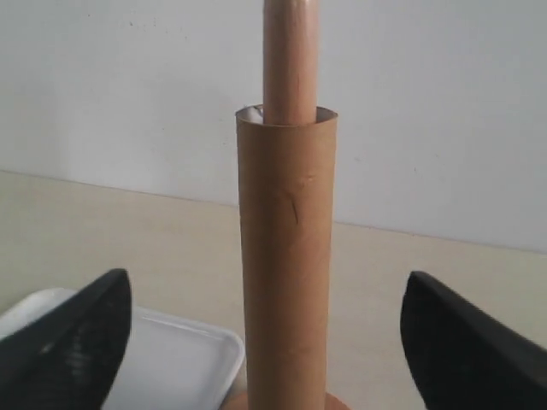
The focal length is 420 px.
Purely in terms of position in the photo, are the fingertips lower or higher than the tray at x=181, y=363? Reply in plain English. In the photo, the fingertips appear higher than the tray at x=181, y=363.
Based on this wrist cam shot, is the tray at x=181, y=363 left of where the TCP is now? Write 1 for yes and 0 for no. 1
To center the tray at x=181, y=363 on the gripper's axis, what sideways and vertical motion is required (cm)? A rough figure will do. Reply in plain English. Aligning the claw with the tray at x=181, y=363 in the gripper's own frame takes 8 cm to the left and 22 cm down.
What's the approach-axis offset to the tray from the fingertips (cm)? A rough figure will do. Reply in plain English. Measured along the approach axis, the fingertips are short of the tray by 21 cm.
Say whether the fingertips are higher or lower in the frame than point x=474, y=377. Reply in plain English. In the frame, the fingertips appear higher than point x=474, y=377.
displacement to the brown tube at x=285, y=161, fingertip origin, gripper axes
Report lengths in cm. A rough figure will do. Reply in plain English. For the jaws to reach the brown tube at x=285, y=161, they need to travel 1 cm to the right, 2 cm up and 8 cm forward.
